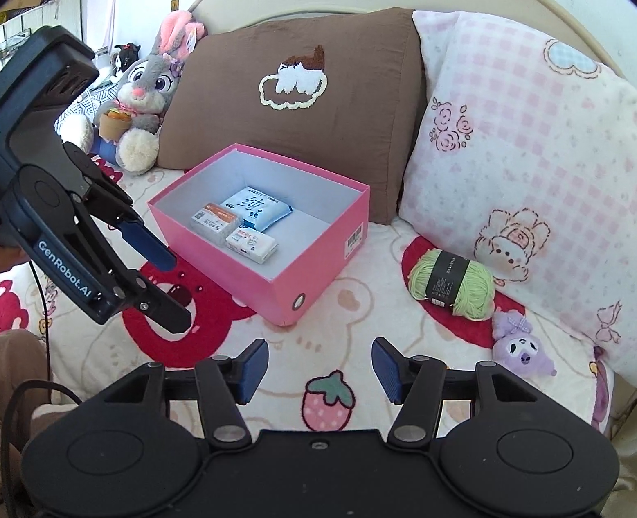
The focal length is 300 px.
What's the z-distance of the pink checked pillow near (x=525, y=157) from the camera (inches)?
12.3 inches
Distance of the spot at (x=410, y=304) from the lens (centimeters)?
41.2 centimeters
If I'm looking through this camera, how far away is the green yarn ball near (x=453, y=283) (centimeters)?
36.4 centimeters
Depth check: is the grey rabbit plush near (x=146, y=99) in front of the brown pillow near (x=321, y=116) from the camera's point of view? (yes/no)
No
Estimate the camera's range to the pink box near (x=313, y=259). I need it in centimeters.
36.4 centimeters
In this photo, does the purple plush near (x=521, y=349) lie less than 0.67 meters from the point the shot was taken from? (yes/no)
Yes
